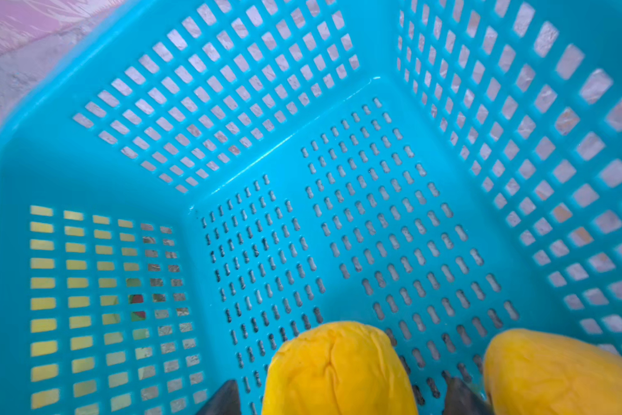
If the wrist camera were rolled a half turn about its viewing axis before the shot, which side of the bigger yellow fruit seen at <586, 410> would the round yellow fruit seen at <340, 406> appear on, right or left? right
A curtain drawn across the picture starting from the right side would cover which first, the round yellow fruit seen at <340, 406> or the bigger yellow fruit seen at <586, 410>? the bigger yellow fruit
